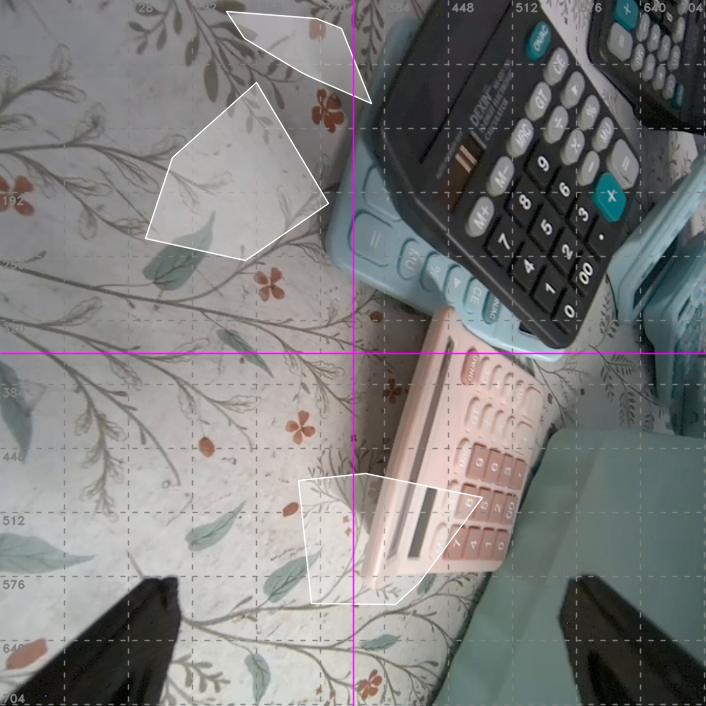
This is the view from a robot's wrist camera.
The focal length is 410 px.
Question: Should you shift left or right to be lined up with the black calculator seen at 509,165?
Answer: right

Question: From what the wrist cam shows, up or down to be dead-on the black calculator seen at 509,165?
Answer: up

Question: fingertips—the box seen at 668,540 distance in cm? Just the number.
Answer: 19.3

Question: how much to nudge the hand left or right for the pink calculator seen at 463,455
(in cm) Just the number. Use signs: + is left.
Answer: -5.2

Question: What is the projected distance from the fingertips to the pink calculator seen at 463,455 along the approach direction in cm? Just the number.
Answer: 11.1

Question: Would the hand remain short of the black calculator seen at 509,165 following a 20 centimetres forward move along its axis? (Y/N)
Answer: N

